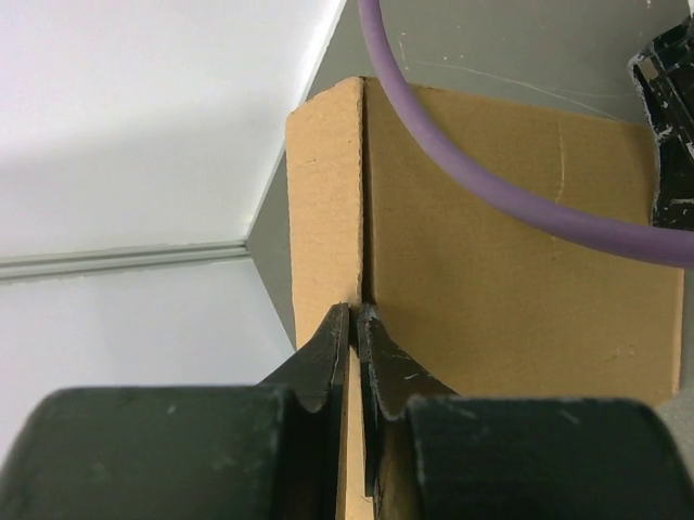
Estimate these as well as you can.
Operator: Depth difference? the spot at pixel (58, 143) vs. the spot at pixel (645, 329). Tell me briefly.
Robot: Around 30.9 centimetres deeper.
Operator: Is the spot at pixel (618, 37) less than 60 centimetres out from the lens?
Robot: yes
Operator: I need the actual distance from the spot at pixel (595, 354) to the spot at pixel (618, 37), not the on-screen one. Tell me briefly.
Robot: Roughly 24.1 centimetres in a straight line.
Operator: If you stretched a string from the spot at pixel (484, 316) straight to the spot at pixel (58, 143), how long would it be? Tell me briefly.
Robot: 61.4 centimetres
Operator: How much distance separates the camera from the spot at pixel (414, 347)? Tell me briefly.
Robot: 14.9 centimetres or so.
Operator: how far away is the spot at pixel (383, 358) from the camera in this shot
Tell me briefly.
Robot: It's about 9.5 centimetres away.
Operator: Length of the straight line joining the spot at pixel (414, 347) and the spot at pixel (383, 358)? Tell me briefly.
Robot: My estimate is 5.7 centimetres.
